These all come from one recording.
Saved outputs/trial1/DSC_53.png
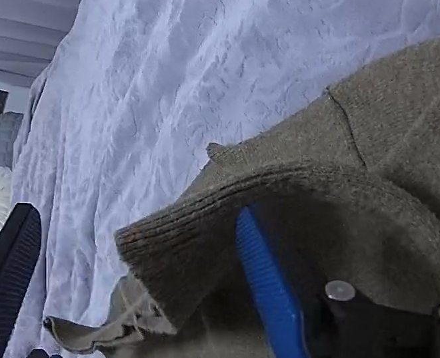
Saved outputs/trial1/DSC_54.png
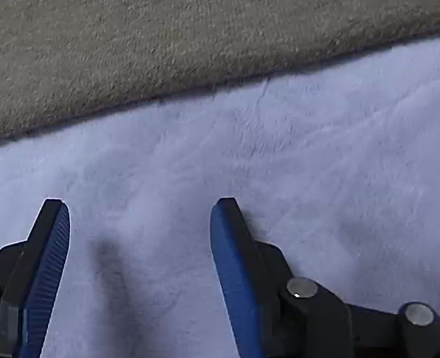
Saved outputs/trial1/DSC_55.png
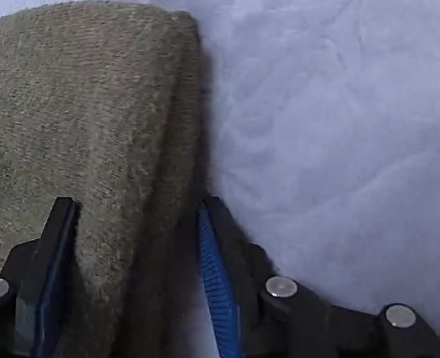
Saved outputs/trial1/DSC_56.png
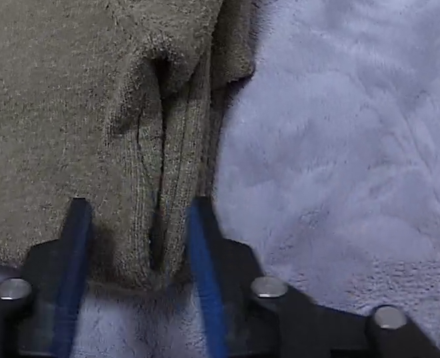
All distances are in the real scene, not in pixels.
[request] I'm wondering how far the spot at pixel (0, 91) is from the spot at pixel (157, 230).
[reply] The Euclidean distance from the spot at pixel (157, 230) to the spot at pixel (0, 91) measures 0.11 meters.
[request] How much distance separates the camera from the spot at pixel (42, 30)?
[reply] Seen from the camera, the spot at pixel (42, 30) lies at a depth of 0.18 meters.
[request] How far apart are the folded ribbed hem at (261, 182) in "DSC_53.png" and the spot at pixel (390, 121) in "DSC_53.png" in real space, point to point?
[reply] Measured point to point, the folded ribbed hem at (261, 182) in "DSC_53.png" and the spot at pixel (390, 121) in "DSC_53.png" are 0.07 meters apart.
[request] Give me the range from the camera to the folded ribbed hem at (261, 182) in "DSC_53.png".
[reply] The camera sees the folded ribbed hem at (261, 182) in "DSC_53.png" at a depth of 0.14 meters.
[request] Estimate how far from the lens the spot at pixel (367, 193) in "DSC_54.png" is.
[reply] The spot at pixel (367, 193) in "DSC_54.png" sits 0.12 meters from the camera.
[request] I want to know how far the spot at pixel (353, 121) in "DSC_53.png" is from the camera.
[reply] As far as I can tell, the spot at pixel (353, 121) in "DSC_53.png" is 0.19 meters from the camera.
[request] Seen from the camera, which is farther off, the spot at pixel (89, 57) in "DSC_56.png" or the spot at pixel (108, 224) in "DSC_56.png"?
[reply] In terms of distance to the camera, between the spot at pixel (89, 57) in "DSC_56.png" and the spot at pixel (108, 224) in "DSC_56.png" the larger belongs to the spot at pixel (89, 57) in "DSC_56.png".
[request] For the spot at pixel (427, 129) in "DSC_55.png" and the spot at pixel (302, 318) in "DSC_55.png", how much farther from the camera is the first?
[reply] Behind the spot at pixel (302, 318) in "DSC_55.png", at a greater camera distance, sits the spot at pixel (427, 129) in "DSC_55.png", by 0.02 meters.
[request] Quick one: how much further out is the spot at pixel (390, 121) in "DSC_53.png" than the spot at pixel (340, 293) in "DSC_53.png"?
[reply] Depth-wise, the spot at pixel (390, 121) in "DSC_53.png" exceeds the spot at pixel (340, 293) in "DSC_53.png" by 0.08 meters.
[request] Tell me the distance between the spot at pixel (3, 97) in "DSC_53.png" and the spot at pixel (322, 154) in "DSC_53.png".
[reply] In the real scene, the spot at pixel (3, 97) in "DSC_53.png" and the spot at pixel (322, 154) in "DSC_53.png" are separated by 2.30 meters, point to point.
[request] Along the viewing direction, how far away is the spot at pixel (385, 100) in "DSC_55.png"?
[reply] The range from the camera to the spot at pixel (385, 100) in "DSC_55.png" is 0.10 meters.
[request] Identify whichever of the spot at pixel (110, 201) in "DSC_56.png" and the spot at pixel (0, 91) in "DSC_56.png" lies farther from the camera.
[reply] Comparing how far the spot at pixel (110, 201) in "DSC_56.png" and the spot at pixel (0, 91) in "DSC_56.png" are from the camera, the farther is the spot at pixel (0, 91) in "DSC_56.png".
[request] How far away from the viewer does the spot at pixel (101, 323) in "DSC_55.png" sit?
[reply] The spot at pixel (101, 323) in "DSC_55.png" lies at roughly 0.09 meters from the camera.
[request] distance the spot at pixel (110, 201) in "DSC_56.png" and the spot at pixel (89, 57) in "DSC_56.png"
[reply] The spot at pixel (110, 201) in "DSC_56.png" and the spot at pixel (89, 57) in "DSC_56.png" sit about 0.07 meters from each other.
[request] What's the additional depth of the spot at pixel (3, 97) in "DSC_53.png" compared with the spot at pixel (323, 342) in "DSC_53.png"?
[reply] With the spot at pixel (323, 342) in "DSC_53.png" set to zero depth, the spot at pixel (3, 97) in "DSC_53.png" sits at 2.00 meters.
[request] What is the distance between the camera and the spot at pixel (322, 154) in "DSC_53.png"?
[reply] The spot at pixel (322, 154) in "DSC_53.png" sits 0.21 meters from the camera.
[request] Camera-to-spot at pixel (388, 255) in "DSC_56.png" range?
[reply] The spot at pixel (388, 255) in "DSC_56.png" appears at a camera distance of 0.13 meters.
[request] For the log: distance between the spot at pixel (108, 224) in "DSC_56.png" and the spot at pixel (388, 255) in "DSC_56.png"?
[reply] In the real scene, the spot at pixel (108, 224) in "DSC_56.png" and the spot at pixel (388, 255) in "DSC_56.png" are separated by 0.09 meters, point to point.
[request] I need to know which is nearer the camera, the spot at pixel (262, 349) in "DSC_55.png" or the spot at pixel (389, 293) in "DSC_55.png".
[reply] In the depth comparison of the spot at pixel (262, 349) in "DSC_55.png" and the spot at pixel (389, 293) in "DSC_55.png", the closer one is the spot at pixel (262, 349) in "DSC_55.png".
